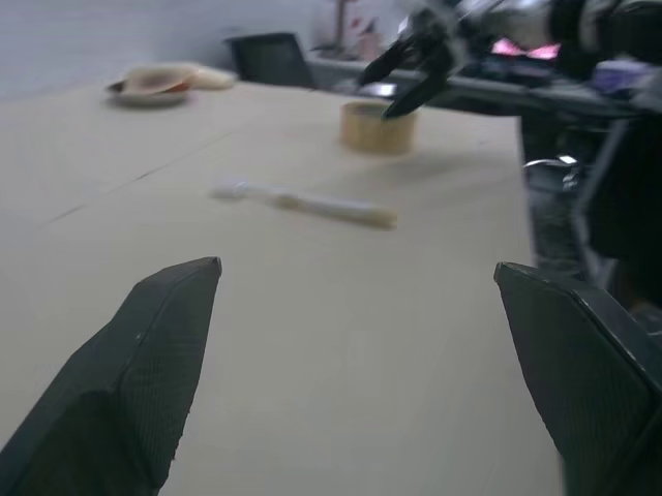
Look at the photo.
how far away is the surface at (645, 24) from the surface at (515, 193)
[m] Approximately 0.179 m.
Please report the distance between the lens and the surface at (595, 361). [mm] Approximately 65 mm.
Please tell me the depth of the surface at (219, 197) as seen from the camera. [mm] Approximately 380 mm.
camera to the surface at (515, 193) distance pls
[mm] Approximately 439 mm.
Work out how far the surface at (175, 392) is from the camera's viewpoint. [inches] Approximately 2.8 in.
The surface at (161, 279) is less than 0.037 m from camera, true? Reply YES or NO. NO.
